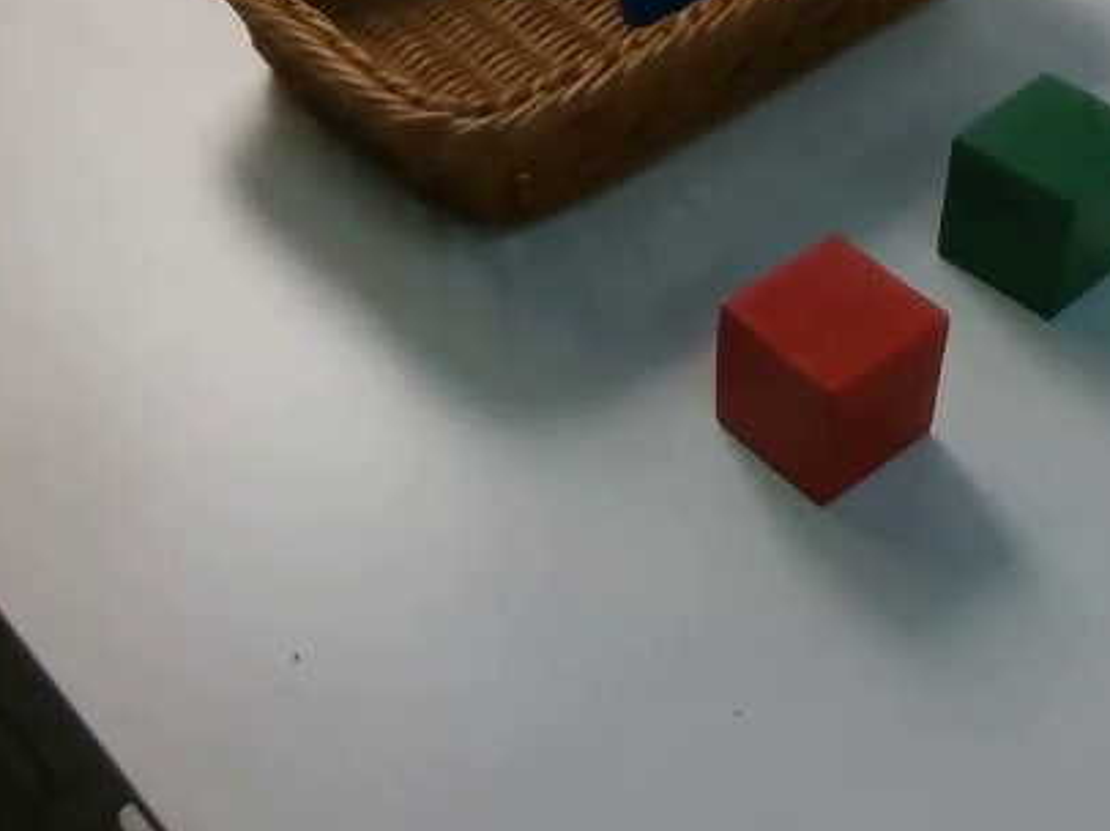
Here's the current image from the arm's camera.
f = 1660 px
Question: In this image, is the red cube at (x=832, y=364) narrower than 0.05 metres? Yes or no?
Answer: no

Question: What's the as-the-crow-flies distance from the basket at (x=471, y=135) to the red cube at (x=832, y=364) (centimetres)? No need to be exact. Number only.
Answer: 14

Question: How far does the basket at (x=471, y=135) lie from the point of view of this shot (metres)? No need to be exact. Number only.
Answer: 0.51

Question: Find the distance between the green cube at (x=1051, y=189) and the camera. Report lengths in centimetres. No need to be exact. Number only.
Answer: 52

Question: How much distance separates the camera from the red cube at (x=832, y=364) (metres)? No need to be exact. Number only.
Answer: 0.47

